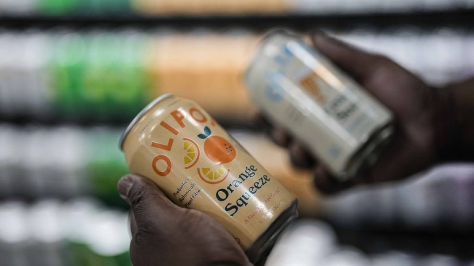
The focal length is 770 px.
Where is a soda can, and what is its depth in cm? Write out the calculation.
Pixel: (208, 172)
Edge pixels: (137, 115), (280, 230)
Size in the image = sqrt((280 - 137)^2 + (230 - 115)^2) = 184 px
Real size: about 12.6 cm
Depth = focal length * real size / size in the image = 770 * 12.6 / 184 = 52.7 cm
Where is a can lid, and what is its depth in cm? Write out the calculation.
Pixel: (141, 115)
Edge pixels: (118, 148), (166, 93)
Size in the image = sqrt((166 - 118)^2 + (148 - 93)^2) = 73 px
Real size: about 5.1 cm
Depth = focal length * real size / size in the image = 770 * 5.1 / 73 = 53.8 cm
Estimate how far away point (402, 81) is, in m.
0.687
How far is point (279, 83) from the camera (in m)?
0.622
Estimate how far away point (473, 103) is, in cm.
71.7
